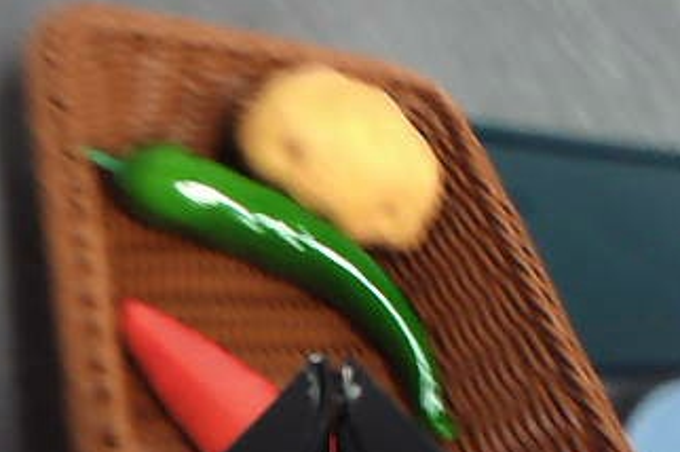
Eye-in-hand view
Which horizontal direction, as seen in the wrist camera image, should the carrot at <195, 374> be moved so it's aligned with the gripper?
Right.

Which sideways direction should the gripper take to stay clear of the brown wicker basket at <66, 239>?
Right.

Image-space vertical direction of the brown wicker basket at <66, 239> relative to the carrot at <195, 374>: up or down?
Up.

